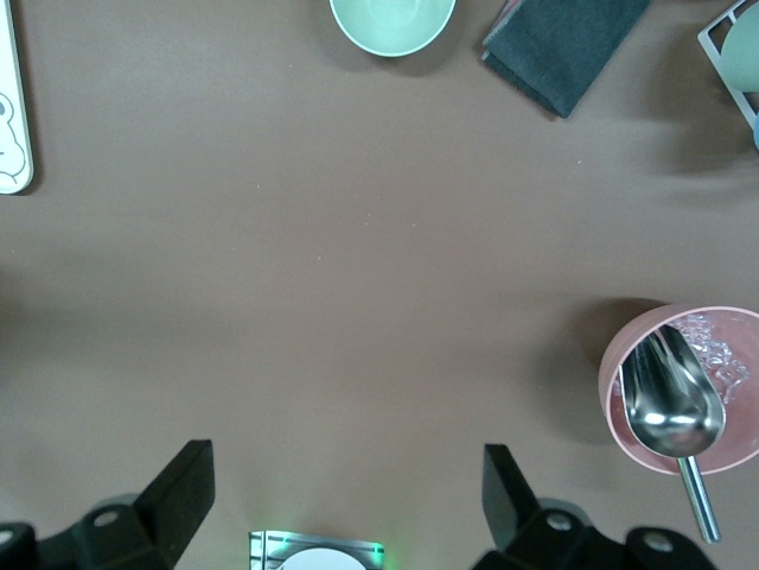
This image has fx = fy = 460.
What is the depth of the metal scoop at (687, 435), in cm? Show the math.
Actual size ≈ 8.2 cm
Edge pixels: (657, 453), (725, 413)
Size in pixels = √((725 − 657)² + (453 − 413)²) = 79 px
Distance = focal length × actual size / size in pixels = 460 × 8.2 / 79 = 47.7 cm
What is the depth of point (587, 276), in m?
0.540
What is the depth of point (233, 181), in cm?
52.7
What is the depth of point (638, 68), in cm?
47.9
